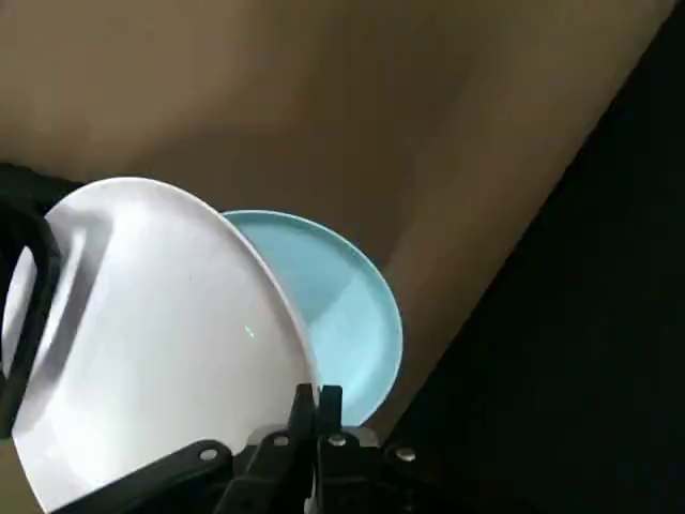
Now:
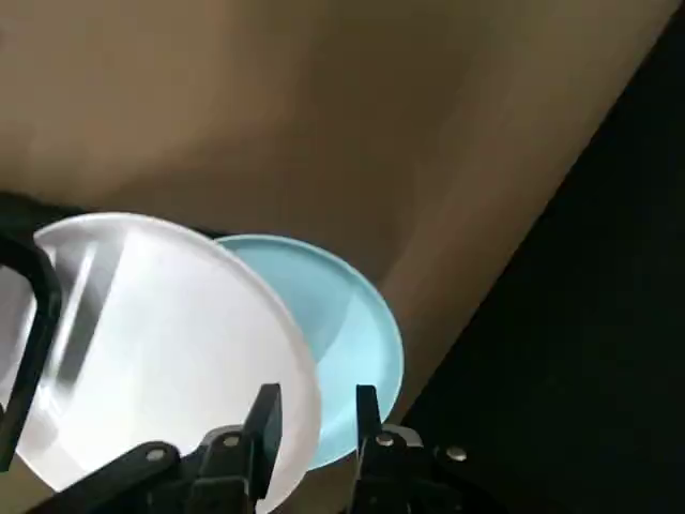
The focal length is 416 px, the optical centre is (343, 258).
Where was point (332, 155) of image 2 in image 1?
[333, 138]
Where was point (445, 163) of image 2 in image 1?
[447, 149]
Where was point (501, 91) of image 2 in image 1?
[503, 77]
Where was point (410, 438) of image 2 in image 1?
on the gripper
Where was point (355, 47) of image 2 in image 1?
[357, 27]
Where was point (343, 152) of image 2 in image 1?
[344, 135]
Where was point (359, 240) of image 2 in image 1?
[360, 226]
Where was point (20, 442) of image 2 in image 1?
[20, 415]
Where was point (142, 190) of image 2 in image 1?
[143, 166]
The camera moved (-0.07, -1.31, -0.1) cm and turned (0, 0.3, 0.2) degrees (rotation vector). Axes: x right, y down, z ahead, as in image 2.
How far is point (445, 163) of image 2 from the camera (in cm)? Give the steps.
Match in image 1: (447, 149)
Lens distortion: small
Corrected for the turn = (447, 149) rotated by (0, -0.3, -0.2) degrees = (444, 149)
Disparity in y = 149 - 163 = -14 px
Pixels from centre = 149 - 258 = -109 px
Depth = (focal length × move down - pixels from centre × move ahead) / disparity = (416 × (-1.31) - (-109) × (-0.1)) / (-14) = (-544.96 - 10.9) / (-14) = -555.86 / (-14) = 39.7 cm
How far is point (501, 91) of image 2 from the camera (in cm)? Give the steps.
Match in image 1: (503, 77)
Lens distortion: small
Corrected for the turn = (503, 77) rotated by (0, -0.3, -0.2) degrees = (500, 77)
Disparity in y = 77 - 91 = -14 px
Pixels from centre = 77 - 258 = -181 px
Depth = (focal length × move down - pixels from centre × move ahead) / disparity = (416 × (-1.31) - (-181) × (-0.1)) / (-14) = (-544.96 - 18.1) / (-14) = -563.06 / (-14) = 40.2 cm
